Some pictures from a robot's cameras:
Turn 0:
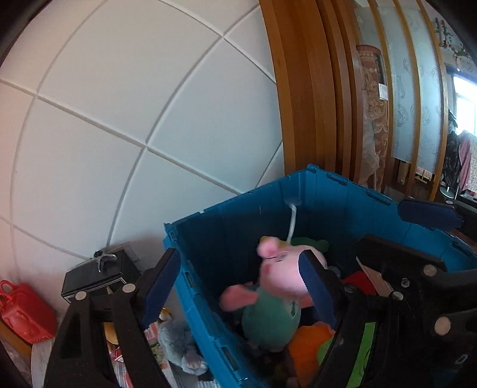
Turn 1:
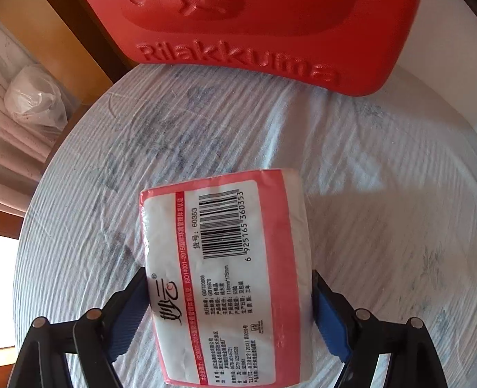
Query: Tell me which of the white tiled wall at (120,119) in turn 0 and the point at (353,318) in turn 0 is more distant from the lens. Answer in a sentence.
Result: I think the white tiled wall at (120,119) in turn 0.
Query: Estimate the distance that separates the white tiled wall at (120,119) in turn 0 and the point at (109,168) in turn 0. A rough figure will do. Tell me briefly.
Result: Roughly 13 centimeters.
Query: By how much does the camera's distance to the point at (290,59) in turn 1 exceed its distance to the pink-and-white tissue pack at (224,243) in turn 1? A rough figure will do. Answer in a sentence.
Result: The point at (290,59) in turn 1 is 5 centimeters farther back.
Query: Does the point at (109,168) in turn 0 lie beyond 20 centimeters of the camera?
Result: Yes.
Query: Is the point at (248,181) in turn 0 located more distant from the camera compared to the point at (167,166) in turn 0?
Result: Yes.
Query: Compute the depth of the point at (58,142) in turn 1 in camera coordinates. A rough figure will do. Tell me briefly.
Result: Close to 48 centimeters.
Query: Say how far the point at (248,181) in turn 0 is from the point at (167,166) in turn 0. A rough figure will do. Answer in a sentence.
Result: The distance is about 28 centimeters.
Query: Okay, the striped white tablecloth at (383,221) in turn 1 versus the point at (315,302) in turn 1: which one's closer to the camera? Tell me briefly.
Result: Going with the point at (315,302) in turn 1.
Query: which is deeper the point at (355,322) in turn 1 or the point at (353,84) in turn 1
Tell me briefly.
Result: Probably the point at (353,84) in turn 1.
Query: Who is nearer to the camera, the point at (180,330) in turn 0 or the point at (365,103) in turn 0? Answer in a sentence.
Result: That's the point at (180,330) in turn 0.
